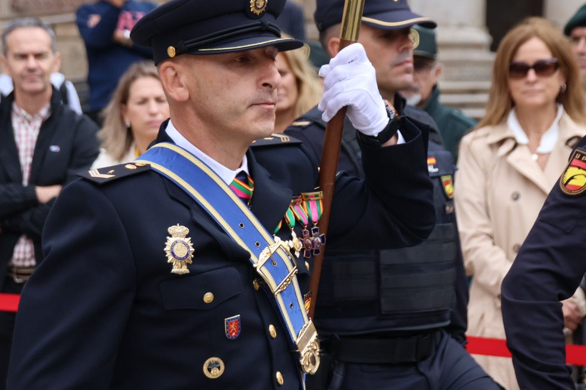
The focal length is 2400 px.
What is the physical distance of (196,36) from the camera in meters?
5.69

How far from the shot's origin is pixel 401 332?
313 inches

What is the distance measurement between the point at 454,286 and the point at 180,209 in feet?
10.8

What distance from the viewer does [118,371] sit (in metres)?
5.38

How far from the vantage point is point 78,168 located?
35.7ft

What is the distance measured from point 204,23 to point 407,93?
7922 mm

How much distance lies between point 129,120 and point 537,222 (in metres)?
4.54

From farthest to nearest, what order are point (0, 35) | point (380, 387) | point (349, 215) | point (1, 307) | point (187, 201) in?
point (0, 35)
point (1, 307)
point (380, 387)
point (349, 215)
point (187, 201)

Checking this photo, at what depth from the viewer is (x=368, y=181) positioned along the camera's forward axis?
658 centimetres

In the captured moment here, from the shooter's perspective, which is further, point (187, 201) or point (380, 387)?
point (380, 387)

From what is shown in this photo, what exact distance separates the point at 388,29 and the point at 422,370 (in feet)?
4.23

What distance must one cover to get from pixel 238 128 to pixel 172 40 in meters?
0.31

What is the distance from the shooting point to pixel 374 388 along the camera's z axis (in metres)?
7.87

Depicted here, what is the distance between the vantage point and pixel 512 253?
10.5m

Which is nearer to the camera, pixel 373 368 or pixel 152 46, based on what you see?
pixel 152 46

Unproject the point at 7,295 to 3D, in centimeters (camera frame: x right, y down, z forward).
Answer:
(-123, 43, 1029)

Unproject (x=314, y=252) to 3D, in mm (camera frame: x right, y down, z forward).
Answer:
(57, 150, 6305)

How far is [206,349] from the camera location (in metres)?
5.32

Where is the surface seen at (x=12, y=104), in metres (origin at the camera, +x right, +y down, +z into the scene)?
(-1.28, -0.41, 10.94)

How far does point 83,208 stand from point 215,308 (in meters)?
0.37

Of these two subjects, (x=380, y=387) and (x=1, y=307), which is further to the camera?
(x=1, y=307)

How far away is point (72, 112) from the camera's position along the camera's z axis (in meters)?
11.1

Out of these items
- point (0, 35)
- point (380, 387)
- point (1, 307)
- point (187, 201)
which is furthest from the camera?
point (0, 35)
